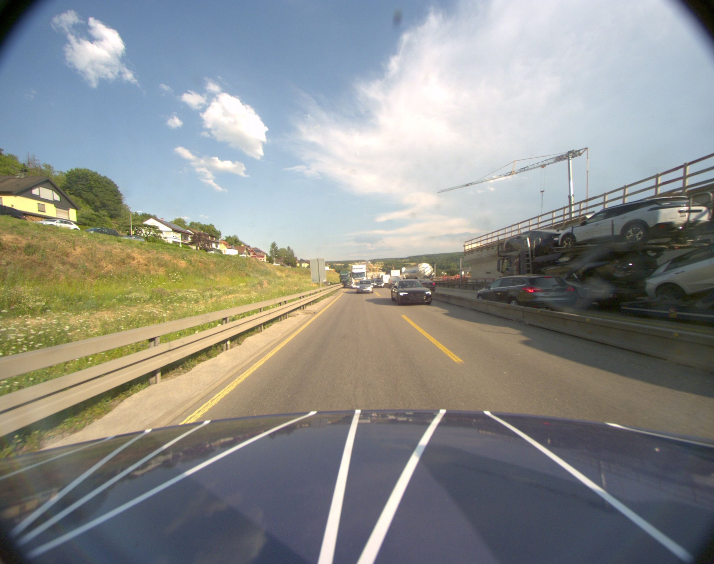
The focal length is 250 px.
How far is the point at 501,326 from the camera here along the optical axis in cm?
811

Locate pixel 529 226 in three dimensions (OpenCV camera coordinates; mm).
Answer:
(15542, -5288, 22833)

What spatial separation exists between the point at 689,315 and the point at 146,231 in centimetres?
9348

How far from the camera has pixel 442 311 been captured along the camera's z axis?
39.5 ft

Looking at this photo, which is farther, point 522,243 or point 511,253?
point 511,253

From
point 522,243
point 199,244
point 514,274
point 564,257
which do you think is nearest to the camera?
point 564,257

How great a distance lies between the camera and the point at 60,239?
20.2 metres

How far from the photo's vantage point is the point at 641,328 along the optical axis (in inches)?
278

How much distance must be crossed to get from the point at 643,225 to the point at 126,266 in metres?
33.3

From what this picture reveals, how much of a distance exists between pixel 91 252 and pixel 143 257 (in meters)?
6.46

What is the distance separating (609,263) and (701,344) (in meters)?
4.66

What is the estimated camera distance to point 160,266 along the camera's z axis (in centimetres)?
2845

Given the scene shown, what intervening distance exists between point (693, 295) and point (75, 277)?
29441 mm

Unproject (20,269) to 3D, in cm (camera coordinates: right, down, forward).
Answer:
(-1660, -74, 1232)

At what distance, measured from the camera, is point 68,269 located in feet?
55.1

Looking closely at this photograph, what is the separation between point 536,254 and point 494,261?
66.8 feet

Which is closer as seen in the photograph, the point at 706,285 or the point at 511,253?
the point at 706,285

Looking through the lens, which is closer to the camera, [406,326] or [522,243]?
[406,326]

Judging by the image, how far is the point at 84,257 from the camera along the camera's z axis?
1940 centimetres

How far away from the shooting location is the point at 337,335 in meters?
7.66

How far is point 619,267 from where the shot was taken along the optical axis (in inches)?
348

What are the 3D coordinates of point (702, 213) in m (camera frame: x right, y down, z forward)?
(9.81, -2.02, 7.16)

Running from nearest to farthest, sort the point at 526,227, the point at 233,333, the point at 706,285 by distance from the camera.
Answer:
the point at 233,333 < the point at 706,285 < the point at 526,227
